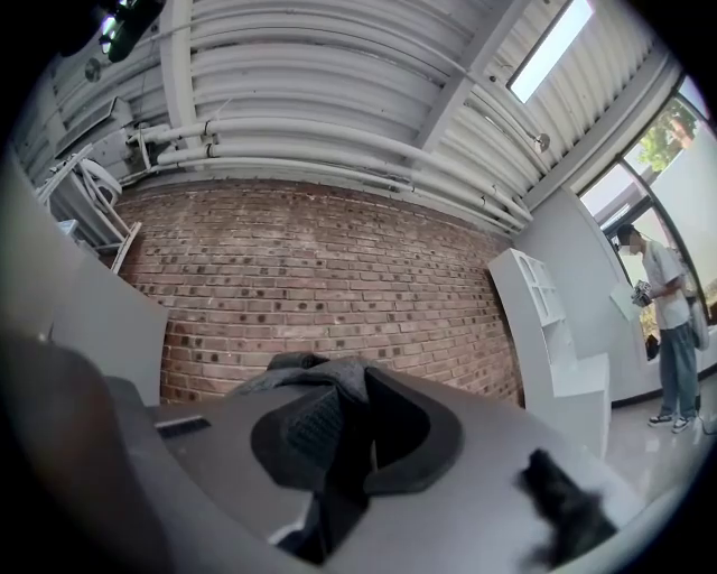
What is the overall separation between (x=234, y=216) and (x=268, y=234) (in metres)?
0.279

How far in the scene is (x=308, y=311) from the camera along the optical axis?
2.493 feet

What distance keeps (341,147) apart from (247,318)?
1.302 metres

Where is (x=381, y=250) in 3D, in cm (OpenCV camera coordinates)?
(12.3, -23.2, 105.3)

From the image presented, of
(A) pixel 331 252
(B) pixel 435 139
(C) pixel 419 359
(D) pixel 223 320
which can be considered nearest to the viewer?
(D) pixel 223 320

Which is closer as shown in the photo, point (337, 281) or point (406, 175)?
point (337, 281)

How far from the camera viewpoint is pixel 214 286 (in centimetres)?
65.7

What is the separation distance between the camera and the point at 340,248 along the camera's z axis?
965mm

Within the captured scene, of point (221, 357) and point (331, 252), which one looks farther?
point (331, 252)

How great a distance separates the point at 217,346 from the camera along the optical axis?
566 millimetres

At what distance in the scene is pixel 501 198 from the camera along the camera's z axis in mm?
1325

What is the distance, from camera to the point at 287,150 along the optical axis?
33.75 inches

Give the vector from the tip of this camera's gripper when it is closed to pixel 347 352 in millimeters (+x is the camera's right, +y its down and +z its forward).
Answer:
(-58, 244, 626)

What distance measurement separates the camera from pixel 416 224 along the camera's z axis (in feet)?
4.260

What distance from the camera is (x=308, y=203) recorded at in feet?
3.452

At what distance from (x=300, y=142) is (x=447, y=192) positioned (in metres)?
1.251

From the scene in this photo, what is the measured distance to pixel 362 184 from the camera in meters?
1.320

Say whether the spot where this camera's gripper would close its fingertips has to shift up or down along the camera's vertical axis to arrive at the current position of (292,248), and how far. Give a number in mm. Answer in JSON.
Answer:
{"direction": "up", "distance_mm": 265}

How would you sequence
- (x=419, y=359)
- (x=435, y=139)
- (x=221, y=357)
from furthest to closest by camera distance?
1. (x=435, y=139)
2. (x=419, y=359)
3. (x=221, y=357)

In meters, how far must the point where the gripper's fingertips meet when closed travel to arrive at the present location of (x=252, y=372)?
0.709

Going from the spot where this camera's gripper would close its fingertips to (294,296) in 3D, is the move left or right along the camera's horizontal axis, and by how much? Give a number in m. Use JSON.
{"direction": "left", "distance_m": 0.316}

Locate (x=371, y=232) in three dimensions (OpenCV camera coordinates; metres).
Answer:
(0.062, -0.364, 1.096)

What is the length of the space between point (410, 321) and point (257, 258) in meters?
0.883

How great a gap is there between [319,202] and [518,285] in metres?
1.605

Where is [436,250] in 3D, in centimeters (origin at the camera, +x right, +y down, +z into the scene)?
(57.5, -28.3, 123.1)

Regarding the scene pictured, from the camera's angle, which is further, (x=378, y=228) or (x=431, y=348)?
(x=378, y=228)

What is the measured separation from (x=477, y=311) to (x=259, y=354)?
1382 millimetres
